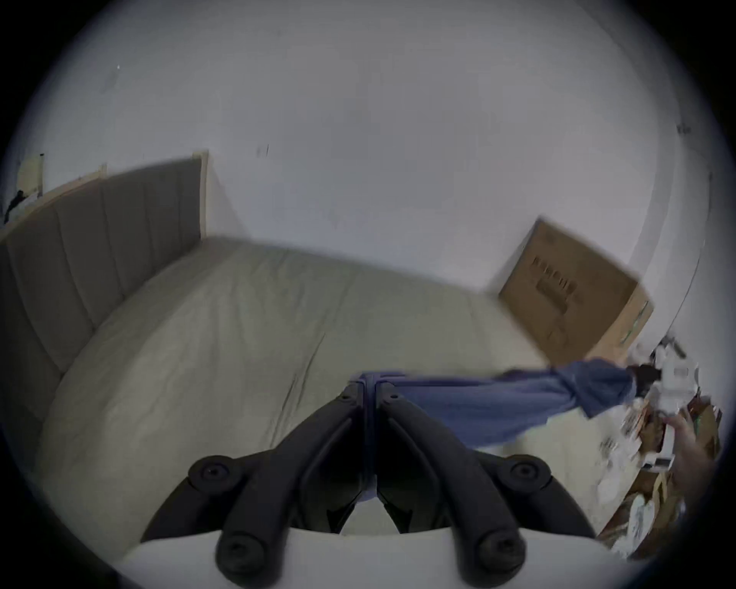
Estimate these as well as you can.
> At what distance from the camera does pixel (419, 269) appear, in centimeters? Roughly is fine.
I'd estimate 97 cm.
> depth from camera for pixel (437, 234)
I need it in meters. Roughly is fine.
Estimated at 0.88 m.
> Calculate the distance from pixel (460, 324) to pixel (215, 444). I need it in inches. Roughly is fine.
approx 30 in
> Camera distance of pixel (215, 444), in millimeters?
Estimated at 233 mm.
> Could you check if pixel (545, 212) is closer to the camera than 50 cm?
No.
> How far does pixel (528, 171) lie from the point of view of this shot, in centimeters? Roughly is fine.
Approximately 69 cm.
